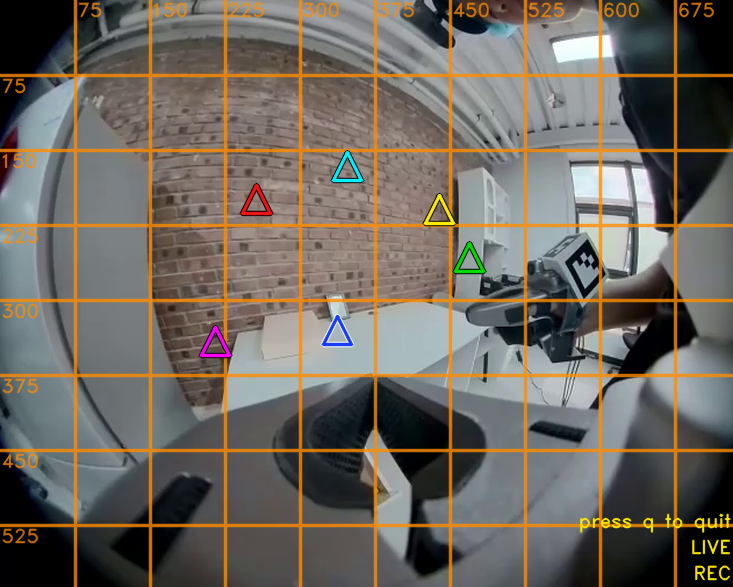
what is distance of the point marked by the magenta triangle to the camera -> About 0.67 m.
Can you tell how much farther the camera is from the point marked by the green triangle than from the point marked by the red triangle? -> It's 0.75 m farther away.
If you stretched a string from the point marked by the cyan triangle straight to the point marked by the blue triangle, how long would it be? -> I'd say 0.89 m.
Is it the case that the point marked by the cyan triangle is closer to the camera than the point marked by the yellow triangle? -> yes
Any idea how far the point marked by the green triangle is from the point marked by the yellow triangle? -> Roughly 0.50 m in a straight line.
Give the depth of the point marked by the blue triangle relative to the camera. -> It's roughly 0.80 m from the lens.
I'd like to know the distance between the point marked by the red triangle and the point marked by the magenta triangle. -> Approximately 0.68 m.
